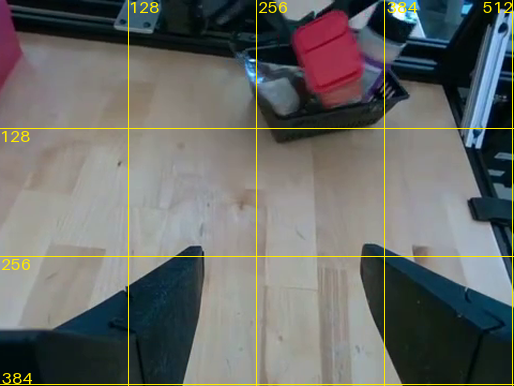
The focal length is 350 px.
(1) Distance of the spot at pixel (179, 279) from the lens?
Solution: 8.0 cm.
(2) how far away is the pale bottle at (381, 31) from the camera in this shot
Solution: 32.3 cm.
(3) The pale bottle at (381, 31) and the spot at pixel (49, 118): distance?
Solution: 34.8 cm.
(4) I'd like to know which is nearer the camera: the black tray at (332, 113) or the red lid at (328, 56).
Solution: The red lid.
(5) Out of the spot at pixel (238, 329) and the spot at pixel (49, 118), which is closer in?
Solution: The spot at pixel (238, 329).
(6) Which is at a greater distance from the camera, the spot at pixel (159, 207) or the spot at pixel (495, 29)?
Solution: The spot at pixel (495, 29).
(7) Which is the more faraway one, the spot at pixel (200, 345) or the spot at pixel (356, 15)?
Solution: The spot at pixel (356, 15).
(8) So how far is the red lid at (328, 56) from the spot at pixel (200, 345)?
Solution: 25.8 cm.
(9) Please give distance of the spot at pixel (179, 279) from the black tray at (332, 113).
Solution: 30.8 cm.
